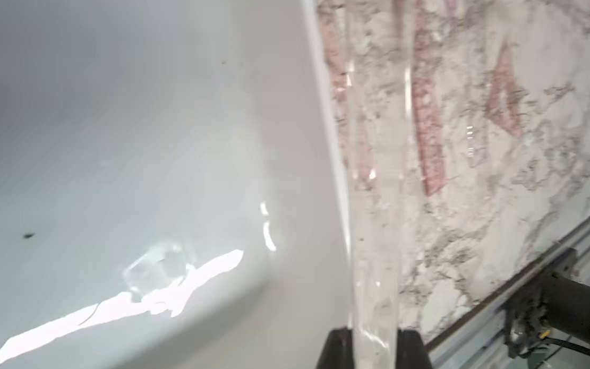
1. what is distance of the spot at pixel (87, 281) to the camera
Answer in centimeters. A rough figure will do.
19
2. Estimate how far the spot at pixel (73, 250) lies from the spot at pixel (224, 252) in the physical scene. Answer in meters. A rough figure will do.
0.07
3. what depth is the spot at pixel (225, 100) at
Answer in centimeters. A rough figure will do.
20
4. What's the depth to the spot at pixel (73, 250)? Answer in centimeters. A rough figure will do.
18
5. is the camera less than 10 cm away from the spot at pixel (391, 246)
No
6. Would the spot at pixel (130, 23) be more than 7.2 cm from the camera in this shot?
Yes
